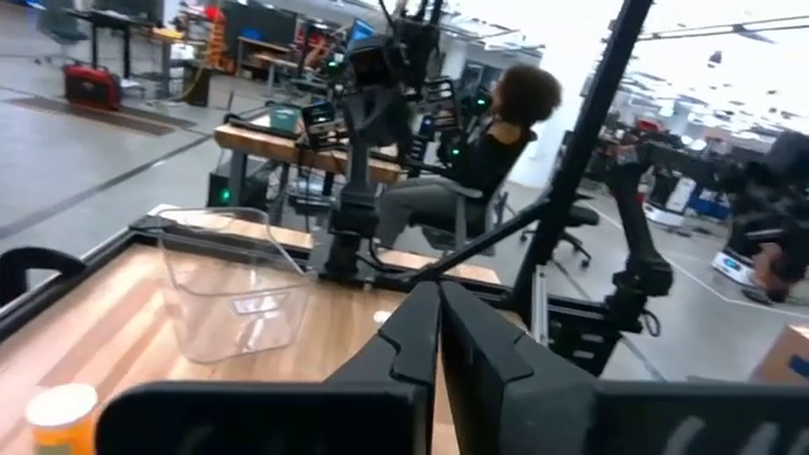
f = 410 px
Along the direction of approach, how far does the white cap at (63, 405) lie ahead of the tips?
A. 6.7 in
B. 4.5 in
A.
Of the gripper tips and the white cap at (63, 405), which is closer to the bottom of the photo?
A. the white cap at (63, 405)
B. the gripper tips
A.
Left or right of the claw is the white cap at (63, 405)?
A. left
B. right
A.
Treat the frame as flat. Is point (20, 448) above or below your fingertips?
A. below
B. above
A.
